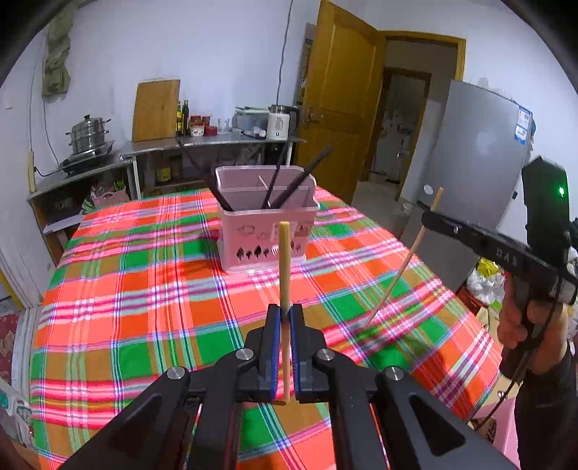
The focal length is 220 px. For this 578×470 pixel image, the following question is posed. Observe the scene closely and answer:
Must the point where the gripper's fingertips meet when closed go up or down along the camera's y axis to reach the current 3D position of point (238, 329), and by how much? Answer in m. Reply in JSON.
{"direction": "down", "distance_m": 0.063}

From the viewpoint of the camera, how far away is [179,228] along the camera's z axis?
16.22 inches

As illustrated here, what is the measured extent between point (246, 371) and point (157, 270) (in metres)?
0.308

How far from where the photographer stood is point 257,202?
33.1cm

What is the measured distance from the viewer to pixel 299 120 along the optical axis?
132.5 centimetres

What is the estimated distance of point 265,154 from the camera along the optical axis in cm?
173.0

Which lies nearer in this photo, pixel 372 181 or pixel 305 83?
pixel 305 83

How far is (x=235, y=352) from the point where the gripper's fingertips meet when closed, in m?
0.054

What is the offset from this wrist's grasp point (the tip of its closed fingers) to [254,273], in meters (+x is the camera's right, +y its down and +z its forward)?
(-0.051, -0.002, 0.222)

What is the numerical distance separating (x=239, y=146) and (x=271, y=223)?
1.471m

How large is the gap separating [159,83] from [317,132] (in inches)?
48.94

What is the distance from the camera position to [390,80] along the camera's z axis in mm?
2394

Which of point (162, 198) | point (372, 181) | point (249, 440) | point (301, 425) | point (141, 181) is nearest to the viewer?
point (249, 440)

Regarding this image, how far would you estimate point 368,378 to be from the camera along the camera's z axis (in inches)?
2.65

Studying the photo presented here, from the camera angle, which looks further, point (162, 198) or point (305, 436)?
point (162, 198)

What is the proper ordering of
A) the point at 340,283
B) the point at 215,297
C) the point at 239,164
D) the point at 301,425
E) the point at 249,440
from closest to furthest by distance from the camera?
1. the point at 249,440
2. the point at 301,425
3. the point at 215,297
4. the point at 340,283
5. the point at 239,164

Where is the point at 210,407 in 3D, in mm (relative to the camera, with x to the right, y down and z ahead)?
(-23, 47, 52)

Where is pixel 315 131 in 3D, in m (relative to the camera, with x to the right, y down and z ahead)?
(0.219, -0.931, 1.507)

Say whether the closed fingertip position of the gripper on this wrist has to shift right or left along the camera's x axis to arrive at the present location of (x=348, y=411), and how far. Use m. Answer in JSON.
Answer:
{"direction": "right", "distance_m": 0.018}

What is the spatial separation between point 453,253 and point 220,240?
1162 millimetres

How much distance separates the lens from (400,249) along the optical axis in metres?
0.457

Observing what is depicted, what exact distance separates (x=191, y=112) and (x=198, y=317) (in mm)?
1589

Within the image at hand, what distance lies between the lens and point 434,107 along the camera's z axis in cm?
187.6

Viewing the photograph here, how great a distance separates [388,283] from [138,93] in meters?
1.741

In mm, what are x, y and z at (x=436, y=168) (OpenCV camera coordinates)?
(799, -450, 919)

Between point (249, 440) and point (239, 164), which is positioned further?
point (239, 164)

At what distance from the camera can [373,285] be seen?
36.2 centimetres
